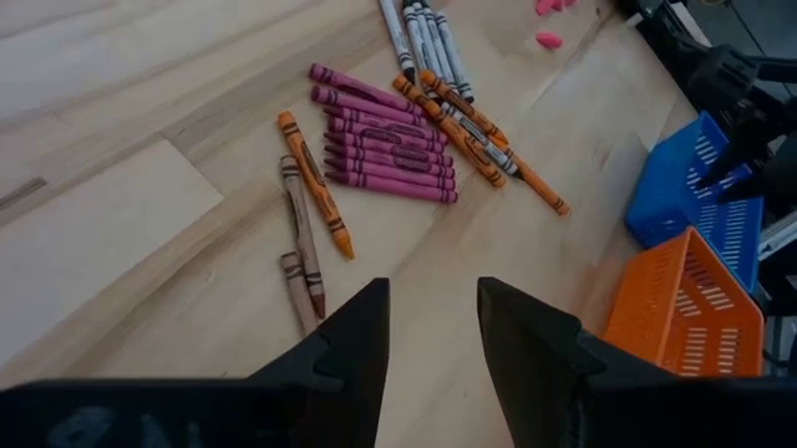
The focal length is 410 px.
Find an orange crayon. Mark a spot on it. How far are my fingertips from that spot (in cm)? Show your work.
Where the fingertips would meet: pixel (438, 298), depth: about 11.0 cm
Orange crayon: pixel (471, 148), depth: about 29.5 cm
Forward = object depth - fingertip depth = 29.5 - 11.0 = 18.5 cm
Right of the fingertips: about 4.1 cm
Down from the fingertips: about -7.7 cm
Distance = sqrt(forward^2 + right^2 + down^2) = sqrt(18.5^2 + 4.1^2 + (-7.7)^2) = 20.5 cm
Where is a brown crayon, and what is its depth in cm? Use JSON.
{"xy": [305, 247], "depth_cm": 21.9}
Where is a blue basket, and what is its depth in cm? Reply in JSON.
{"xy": [670, 205], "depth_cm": 33.5}
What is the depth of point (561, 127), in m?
0.372
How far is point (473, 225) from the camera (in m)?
0.287
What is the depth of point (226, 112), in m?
0.220
